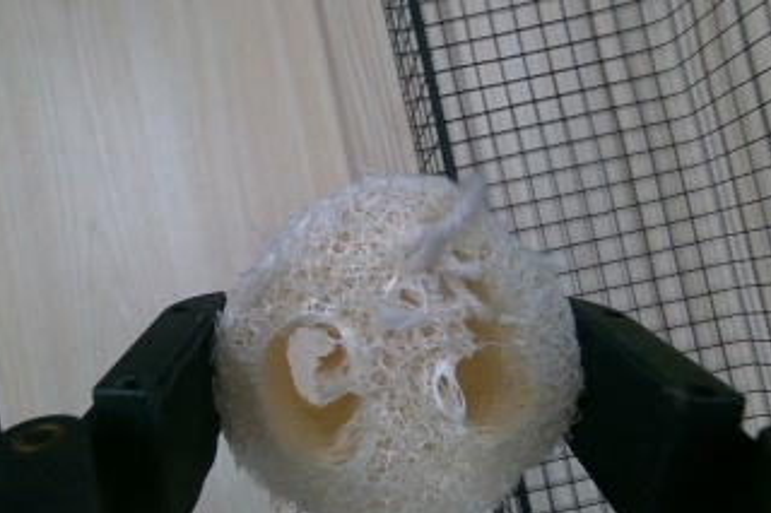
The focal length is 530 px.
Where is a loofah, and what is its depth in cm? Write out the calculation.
Pixel: (398, 372)
Edge pixels: (267, 488), (514, 241)
Span in the image = √((514 - 267)² + (488 - 241)²) = 349 px
Actual span ≈ 5.1 cm
Depth = focal length × actual span / span in the image = 530 × 5.1 / 349 = 7.7 cm
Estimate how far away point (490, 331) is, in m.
0.074
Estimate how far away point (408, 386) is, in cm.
7.3
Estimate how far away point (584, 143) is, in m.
0.272
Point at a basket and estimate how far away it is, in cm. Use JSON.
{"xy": [639, 119], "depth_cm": 27.2}
